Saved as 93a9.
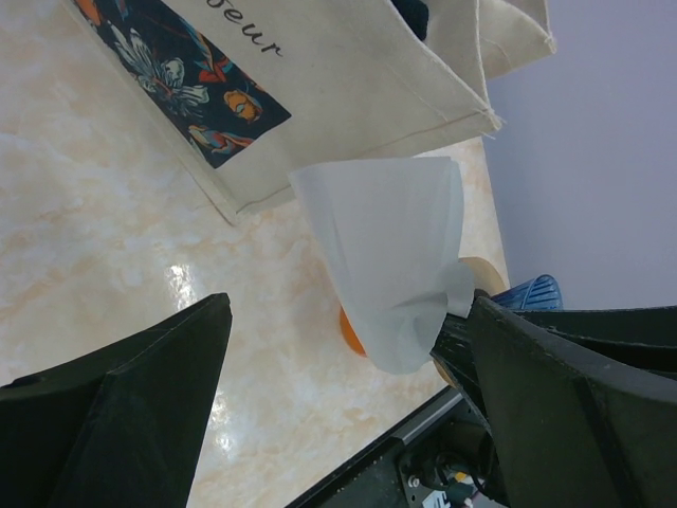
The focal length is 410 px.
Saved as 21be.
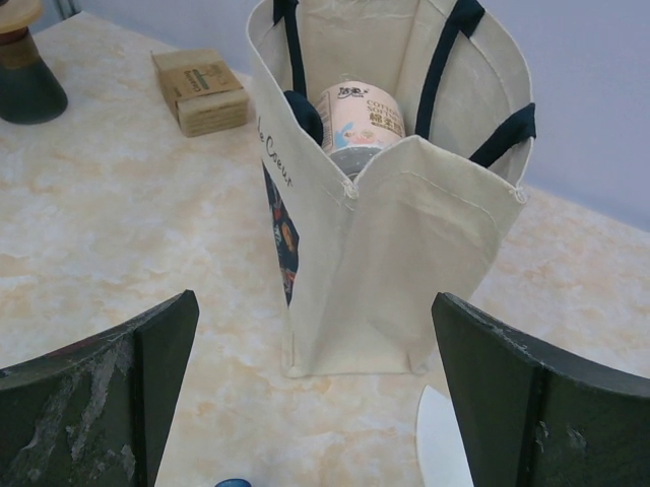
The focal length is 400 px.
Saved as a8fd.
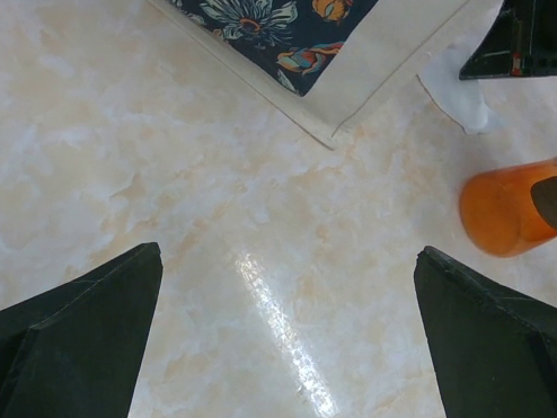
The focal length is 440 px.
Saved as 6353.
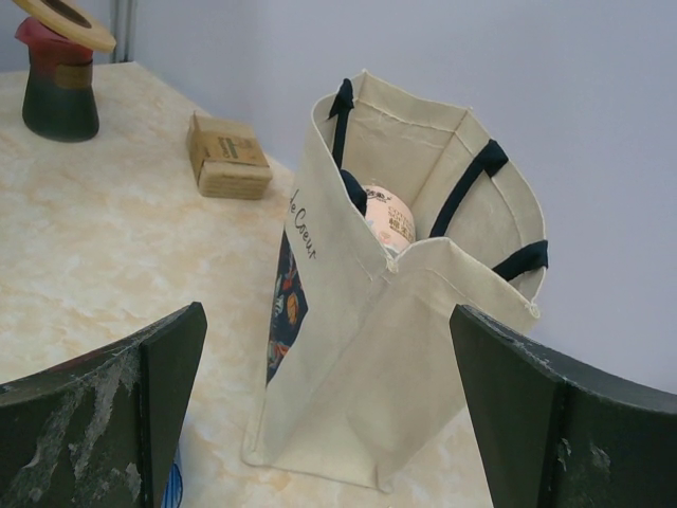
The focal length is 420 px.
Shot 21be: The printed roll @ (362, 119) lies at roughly 401 mm from the camera.
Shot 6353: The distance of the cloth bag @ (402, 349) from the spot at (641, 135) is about 427 mm.
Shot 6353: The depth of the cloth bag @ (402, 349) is 315 mm.
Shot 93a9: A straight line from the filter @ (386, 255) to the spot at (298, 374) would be 278 mm long.
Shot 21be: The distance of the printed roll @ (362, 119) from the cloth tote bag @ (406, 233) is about 167 mm.
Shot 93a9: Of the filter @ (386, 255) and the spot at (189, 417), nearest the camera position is the spot at (189, 417).
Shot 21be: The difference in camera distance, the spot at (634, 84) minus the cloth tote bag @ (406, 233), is 203 mm.
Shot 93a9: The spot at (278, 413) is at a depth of 392 mm.
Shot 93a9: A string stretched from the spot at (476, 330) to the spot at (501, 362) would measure 24 mm.
